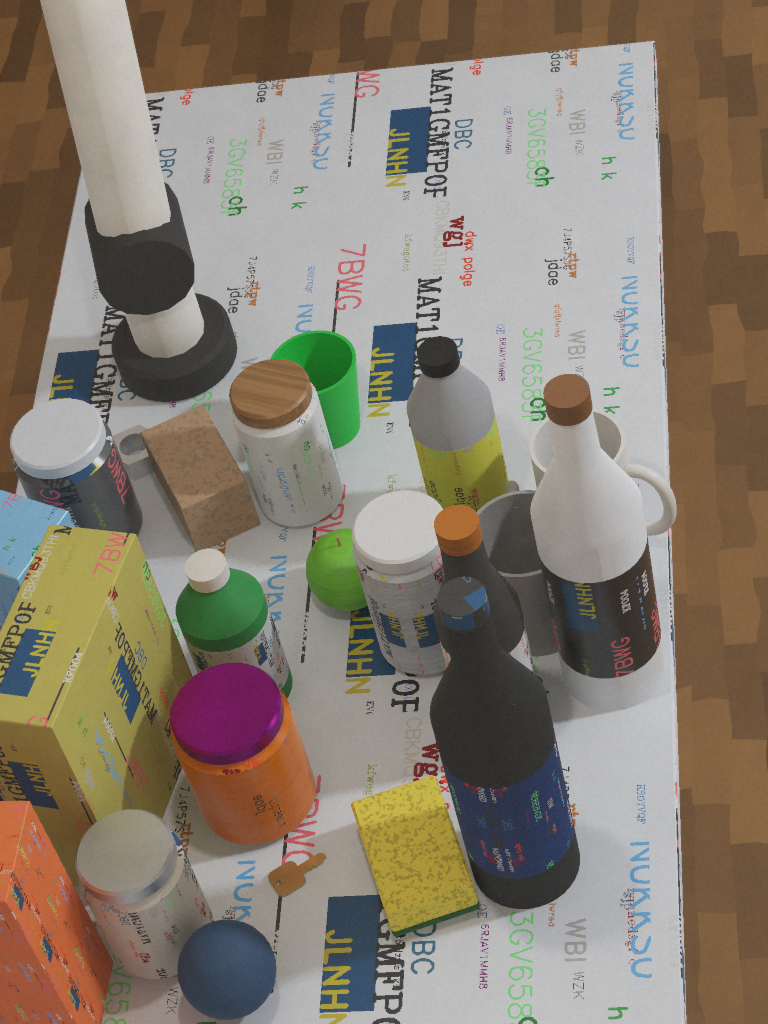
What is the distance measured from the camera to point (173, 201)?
1.935 metres

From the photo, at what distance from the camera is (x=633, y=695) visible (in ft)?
5.607

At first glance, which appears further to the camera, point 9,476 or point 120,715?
point 9,476

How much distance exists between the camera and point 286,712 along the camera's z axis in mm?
1647

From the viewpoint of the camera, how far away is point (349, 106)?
7.260 feet

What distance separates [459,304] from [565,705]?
434mm

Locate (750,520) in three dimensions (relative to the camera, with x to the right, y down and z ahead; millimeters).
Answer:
(405, 9, 2618)

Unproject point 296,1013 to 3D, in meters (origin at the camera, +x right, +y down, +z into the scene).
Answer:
(-0.059, 0.339, 1.605)

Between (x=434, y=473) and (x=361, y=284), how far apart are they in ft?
1.048

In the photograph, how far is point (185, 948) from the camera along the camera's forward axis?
158.7cm

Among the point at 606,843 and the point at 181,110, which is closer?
the point at 606,843

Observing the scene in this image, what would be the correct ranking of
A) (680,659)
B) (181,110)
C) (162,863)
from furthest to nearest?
(680,659) → (181,110) → (162,863)

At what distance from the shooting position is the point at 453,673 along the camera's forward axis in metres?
1.472

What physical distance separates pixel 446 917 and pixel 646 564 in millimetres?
279

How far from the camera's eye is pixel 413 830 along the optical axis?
5.390 ft

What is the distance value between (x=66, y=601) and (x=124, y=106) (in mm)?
416

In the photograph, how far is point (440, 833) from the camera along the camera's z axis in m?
1.638

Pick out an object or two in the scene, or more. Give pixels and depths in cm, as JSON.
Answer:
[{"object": "bottle", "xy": [229, 619], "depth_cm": 169.1}, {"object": "key", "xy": [293, 874], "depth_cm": 167.2}]
